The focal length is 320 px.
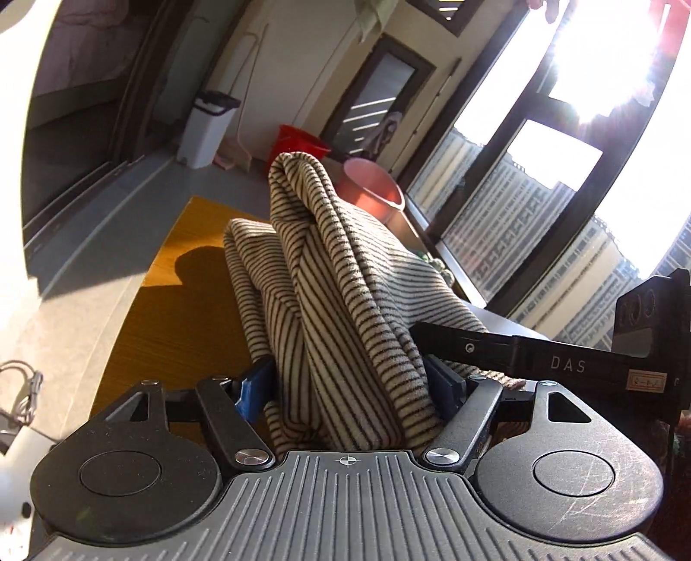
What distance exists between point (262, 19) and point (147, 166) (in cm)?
118.0

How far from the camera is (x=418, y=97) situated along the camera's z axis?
1.936 meters

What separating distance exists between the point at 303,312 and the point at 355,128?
7.313ft

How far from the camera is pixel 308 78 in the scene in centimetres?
175.3

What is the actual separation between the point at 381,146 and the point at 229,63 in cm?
119.7

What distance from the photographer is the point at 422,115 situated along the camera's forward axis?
2.016 meters

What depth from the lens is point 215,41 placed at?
1437 millimetres

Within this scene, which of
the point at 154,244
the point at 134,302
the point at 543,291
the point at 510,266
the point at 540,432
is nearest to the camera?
the point at 540,432

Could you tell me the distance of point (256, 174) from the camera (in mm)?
1814

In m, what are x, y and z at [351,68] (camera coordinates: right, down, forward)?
(0.037, -1.440, 1.781)

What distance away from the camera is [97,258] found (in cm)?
76.2

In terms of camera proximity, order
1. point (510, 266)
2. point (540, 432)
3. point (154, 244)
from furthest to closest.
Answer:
point (510, 266)
point (154, 244)
point (540, 432)

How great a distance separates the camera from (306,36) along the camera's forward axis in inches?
61.11

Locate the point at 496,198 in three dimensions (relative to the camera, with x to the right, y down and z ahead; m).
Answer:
(0.769, -0.447, 1.483)

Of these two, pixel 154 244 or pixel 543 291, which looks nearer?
pixel 154 244

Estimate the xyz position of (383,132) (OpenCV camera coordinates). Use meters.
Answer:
(0.259, -1.075, 2.065)

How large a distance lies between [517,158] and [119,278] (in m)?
1.791

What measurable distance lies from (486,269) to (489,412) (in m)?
1.504

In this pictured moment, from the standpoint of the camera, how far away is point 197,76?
1536 millimetres

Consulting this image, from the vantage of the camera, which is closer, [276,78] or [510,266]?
[510,266]

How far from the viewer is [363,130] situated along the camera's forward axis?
2074mm

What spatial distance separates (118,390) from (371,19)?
1884mm
